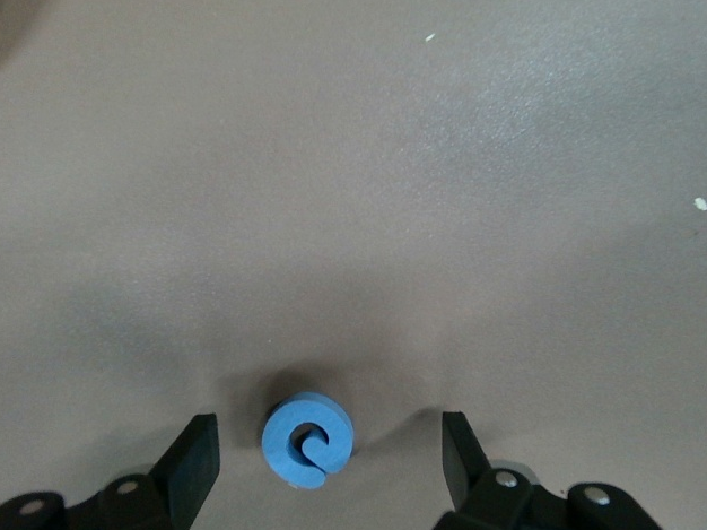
**Question:** How far from point (14, 403) is point (78, 51)? [centimetres]
**Answer:** 13.2 cm

**Question:** What is the Euclidean distance between point (182, 139) and point (551, 316)? [centimetres]
**Answer:** 14.5 cm

**Question:** I want to know how far point (551, 316) is from the camera. [centimetres]
**Answer:** 15.4 cm

**Question:** Say the depth of point (182, 139). [centimetres]
**Answer:** 15.4 cm

